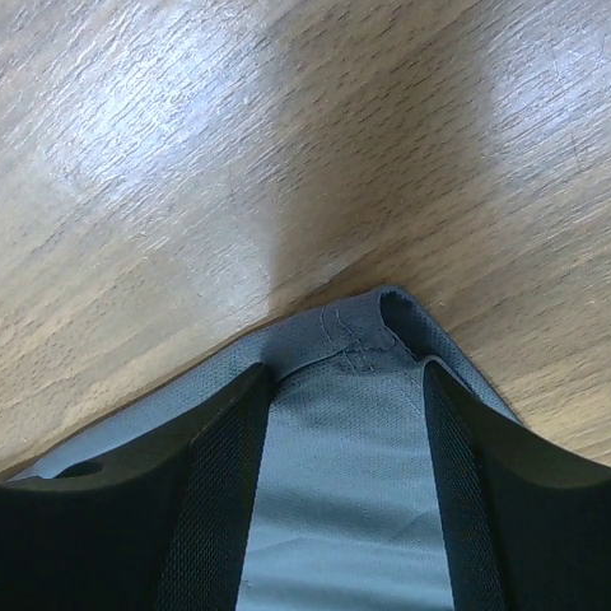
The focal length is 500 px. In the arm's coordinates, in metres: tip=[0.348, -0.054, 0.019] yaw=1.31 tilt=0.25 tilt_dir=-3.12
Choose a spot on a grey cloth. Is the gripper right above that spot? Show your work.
Grey cloth: pixel (344, 528)
Where the gripper would land: (344, 369)
Error right in the picture: about -0.003 m
Error up in the picture: about -0.091 m
Picture right, in the arm's axes = (cos(yaw), sin(yaw)) = (cos(1.31), sin(1.31)) = (0.258, 0.966)
Picture up, in the arm's axes = (-sin(yaw), cos(yaw)) = (-0.966, 0.258)
Move = error right * picture right + error up * picture up = -0.003 * (0.258, 0.966) + (-0.091) * (-0.966, 0.258) = (0.087, -0.026) m
New position = tip + move = (0.348, -0.054) + (0.087, -0.026) = (0.435, -0.080) m
Distance to move = sqrt(0.087^2 + (-0.026)^2) = 0.091 m
Lined up (within 0.02 m)? 0.091 >= 0.02, so no
